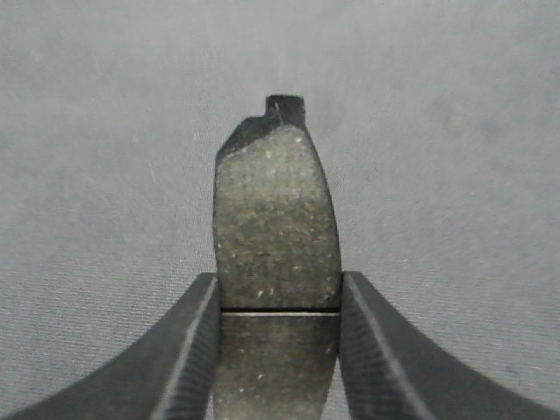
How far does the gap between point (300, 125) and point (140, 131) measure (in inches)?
12.32

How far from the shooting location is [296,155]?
0.117 metres

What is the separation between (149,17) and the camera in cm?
47.2

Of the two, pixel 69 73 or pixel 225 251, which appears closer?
pixel 225 251

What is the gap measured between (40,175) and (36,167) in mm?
11

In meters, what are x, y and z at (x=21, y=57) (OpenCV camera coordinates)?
(-0.275, -0.163, 0.461)

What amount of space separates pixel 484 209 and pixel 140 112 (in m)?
0.310

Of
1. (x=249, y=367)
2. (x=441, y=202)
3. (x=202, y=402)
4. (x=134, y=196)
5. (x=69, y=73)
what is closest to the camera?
(x=202, y=402)

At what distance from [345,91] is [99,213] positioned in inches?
9.41

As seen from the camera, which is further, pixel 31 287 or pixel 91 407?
pixel 31 287

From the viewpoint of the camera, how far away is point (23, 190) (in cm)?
38.0

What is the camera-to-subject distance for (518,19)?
1.363 ft

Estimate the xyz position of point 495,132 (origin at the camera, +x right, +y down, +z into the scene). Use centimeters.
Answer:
(17.7, -6.4, 35.8)

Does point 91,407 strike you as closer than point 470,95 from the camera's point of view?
Yes

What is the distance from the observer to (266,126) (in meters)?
0.119

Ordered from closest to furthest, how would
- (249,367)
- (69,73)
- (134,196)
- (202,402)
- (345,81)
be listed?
(202,402)
(249,367)
(134,196)
(345,81)
(69,73)

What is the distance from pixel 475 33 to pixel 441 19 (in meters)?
0.036

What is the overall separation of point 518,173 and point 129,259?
30.8 cm

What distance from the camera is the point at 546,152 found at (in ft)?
1.132

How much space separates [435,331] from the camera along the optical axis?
0.292 metres

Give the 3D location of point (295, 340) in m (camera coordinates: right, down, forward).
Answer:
(0.004, 0.036, 0.121)

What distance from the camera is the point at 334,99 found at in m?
0.392

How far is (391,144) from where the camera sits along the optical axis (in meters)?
0.364
